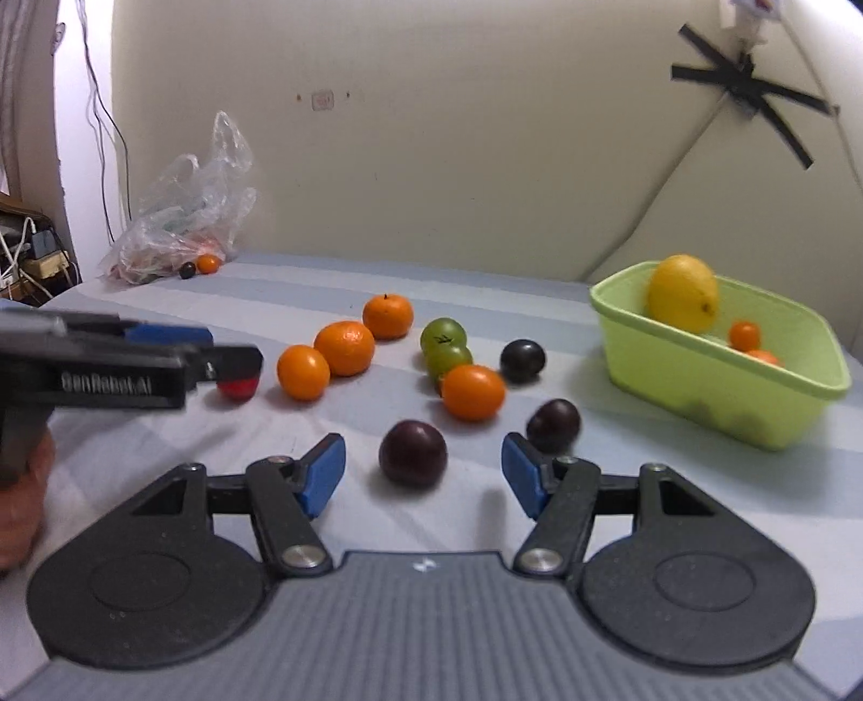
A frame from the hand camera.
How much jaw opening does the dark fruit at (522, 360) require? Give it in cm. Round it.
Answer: Somewhere near 3 centimeters.
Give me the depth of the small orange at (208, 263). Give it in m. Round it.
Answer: 0.49 meters from the camera.
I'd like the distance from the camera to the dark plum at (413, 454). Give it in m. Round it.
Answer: The dark plum at (413, 454) sits about 0.16 meters away.
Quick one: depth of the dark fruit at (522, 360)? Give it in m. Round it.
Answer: Roughly 0.23 meters from the viewpoint.
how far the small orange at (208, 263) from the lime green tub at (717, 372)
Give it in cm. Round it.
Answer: Just about 56 centimeters.
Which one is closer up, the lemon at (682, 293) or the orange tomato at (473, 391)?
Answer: the orange tomato
